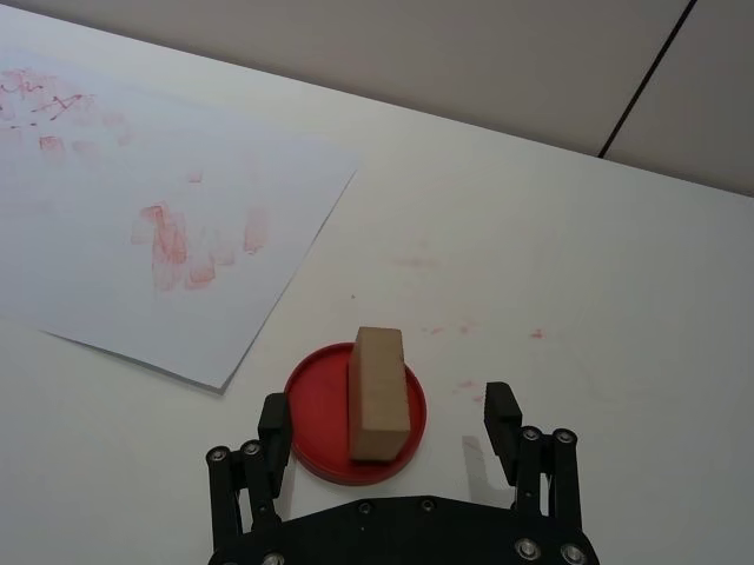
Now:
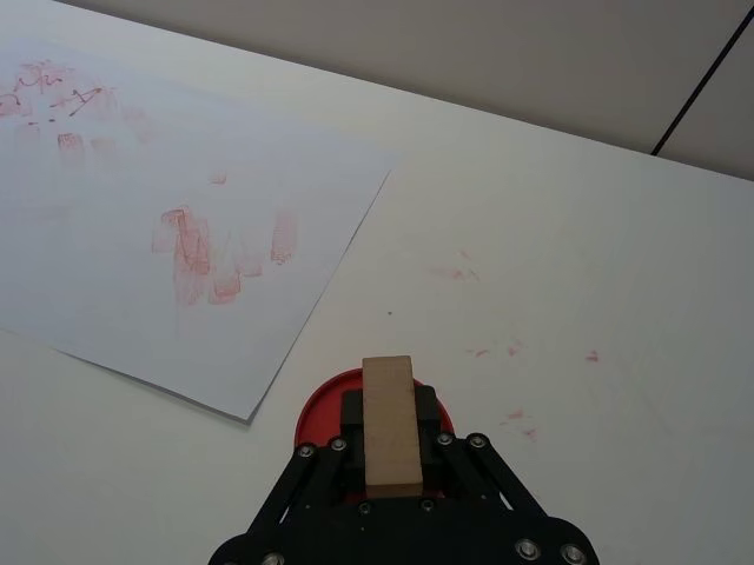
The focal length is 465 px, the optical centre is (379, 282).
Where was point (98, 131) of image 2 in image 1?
[78, 134]
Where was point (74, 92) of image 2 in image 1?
[55, 98]
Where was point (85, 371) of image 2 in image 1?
[69, 350]
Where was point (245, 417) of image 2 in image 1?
[219, 386]
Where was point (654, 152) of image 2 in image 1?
[600, 154]
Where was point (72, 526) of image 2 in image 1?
[58, 486]
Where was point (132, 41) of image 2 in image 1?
[110, 52]
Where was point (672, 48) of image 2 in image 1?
[609, 62]
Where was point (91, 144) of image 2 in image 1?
[72, 146]
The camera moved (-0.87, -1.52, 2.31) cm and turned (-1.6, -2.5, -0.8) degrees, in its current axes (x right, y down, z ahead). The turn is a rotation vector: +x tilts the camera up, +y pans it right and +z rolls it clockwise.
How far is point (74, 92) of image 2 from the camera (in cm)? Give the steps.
Match in image 1: (55, 98)
Lens distortion: small
Without the rotation = (55, 98) rotated by (1.6, 2.5, 0.8) degrees = (83, 84)
Disparity in x = 83 - 74 = 9 px, too small to triangulate
Estimated depth ≈ 30.3 cm
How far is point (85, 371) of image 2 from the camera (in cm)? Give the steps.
Match in image 1: (69, 350)
Lens distortion: small
Without the rotation = (69, 350) rotated by (1.6, 2.5, 0.8) degrees = (98, 331)
Disparity in y = 331 - 371 = -40 px
Pixels from centre = 331 - 282 = 49 px
Depth = (focal length × move down - pixels from centre × move ahead) / disparity = (465 × (-1.52) - 49 × 2.31) / (-40) = (-706.8 - 113.19) / (-40) = -819.99 / (-40) = 20.5 cm
